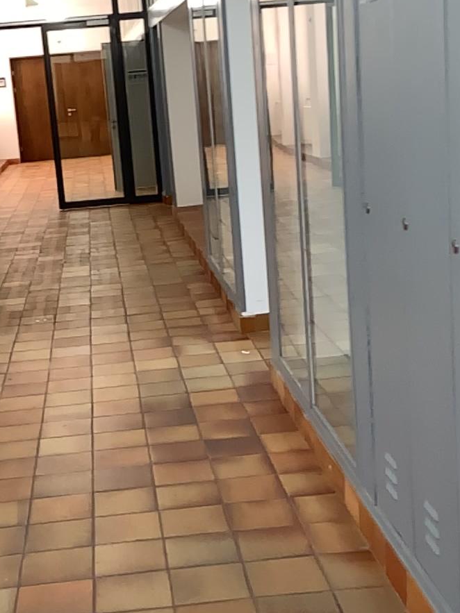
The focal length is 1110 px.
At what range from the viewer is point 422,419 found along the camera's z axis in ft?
9.94

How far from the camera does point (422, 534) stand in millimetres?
3147

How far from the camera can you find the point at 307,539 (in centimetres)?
385

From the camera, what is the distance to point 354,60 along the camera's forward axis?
3.40 meters

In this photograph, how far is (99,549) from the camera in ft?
12.6

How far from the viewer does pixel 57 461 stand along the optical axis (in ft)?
15.5

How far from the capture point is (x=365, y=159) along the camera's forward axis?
336 cm

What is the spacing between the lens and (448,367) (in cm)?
274

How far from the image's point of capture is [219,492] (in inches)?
170
